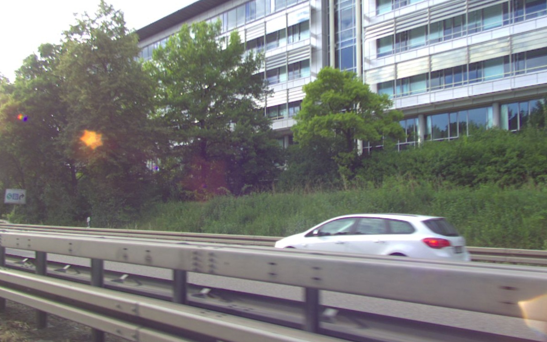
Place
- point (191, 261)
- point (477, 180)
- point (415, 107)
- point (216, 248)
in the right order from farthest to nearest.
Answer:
point (415, 107) → point (477, 180) → point (216, 248) → point (191, 261)

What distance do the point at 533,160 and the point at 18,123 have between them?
1147 inches

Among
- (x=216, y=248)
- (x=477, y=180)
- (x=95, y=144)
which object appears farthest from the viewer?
(x=95, y=144)

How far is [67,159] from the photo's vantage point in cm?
2779

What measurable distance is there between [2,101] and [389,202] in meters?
26.7

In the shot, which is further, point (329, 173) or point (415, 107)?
point (415, 107)

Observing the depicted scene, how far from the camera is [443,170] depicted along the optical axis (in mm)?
21545

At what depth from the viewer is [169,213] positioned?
88.1 feet

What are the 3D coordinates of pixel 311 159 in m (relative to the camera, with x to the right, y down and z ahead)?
(2.32, -0.70, 28.59)

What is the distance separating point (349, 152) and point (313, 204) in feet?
24.2

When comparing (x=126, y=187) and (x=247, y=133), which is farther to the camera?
(x=247, y=133)

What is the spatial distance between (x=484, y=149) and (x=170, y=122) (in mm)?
20370

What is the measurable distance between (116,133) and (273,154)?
1065cm

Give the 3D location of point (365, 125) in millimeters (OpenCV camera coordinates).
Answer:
(5113, -2429, 25962)

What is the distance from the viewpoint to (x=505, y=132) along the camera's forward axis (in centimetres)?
2586

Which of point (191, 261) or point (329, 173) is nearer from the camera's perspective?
point (191, 261)

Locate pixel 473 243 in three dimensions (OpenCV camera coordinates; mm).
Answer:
(3599, 1275, 8328)

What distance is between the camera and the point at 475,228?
841 centimetres

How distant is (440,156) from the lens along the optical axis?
2187 centimetres

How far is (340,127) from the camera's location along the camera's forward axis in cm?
2663

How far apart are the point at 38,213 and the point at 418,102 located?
30879mm

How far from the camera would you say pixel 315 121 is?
25.2 metres

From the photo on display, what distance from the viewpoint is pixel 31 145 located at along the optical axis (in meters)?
30.6
